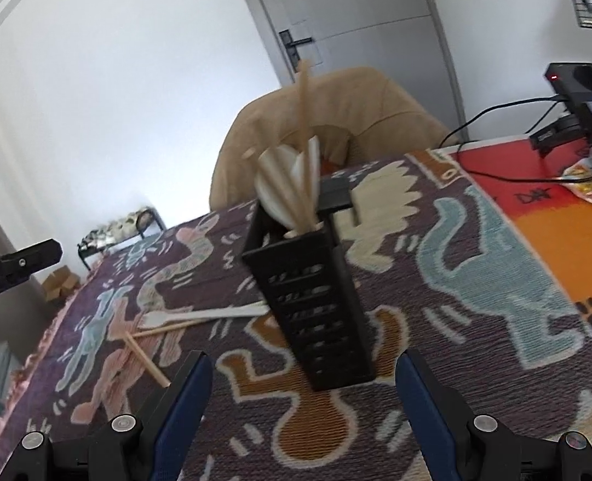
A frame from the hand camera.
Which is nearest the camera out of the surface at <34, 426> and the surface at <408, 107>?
the surface at <34, 426>

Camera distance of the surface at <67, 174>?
74.4 inches

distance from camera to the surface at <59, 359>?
15.1 inches

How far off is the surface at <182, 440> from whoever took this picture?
2.9 inches

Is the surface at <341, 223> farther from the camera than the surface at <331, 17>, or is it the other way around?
the surface at <331, 17>

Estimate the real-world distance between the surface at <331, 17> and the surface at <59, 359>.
66.3 inches

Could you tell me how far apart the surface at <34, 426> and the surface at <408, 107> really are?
30.9 inches

